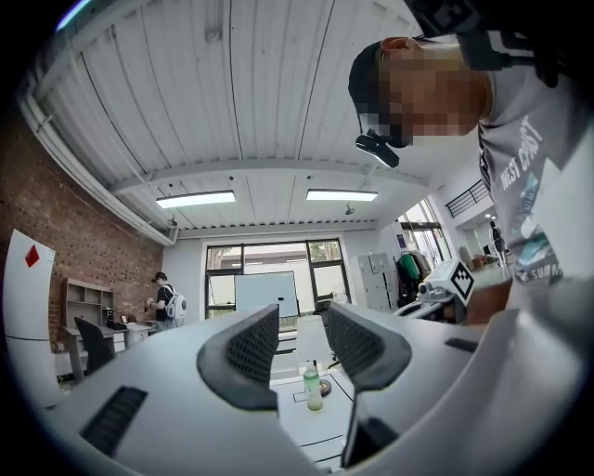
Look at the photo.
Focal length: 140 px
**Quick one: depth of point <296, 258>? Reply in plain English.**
The z-distance from the camera to point <296, 258> is 350 centimetres.

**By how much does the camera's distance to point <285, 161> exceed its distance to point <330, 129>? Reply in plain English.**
Relative to point <330, 129>, point <285, 161> is further back by 33 centimetres.

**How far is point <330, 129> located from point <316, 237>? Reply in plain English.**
The estimated distance from point <316, 237> to point <330, 129> is 260 centimetres.

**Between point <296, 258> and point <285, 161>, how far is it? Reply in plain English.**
The distance of point <285, 161> from point <296, 258> is about 237 centimetres.

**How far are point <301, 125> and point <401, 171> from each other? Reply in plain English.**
Between point <301, 125> and point <401, 171>, the distance is 204 centimetres.

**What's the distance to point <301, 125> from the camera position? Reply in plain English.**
The depth at point <301, 125> is 131 centimetres.

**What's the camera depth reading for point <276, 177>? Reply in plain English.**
The camera sees point <276, 177> at a depth of 199 centimetres.

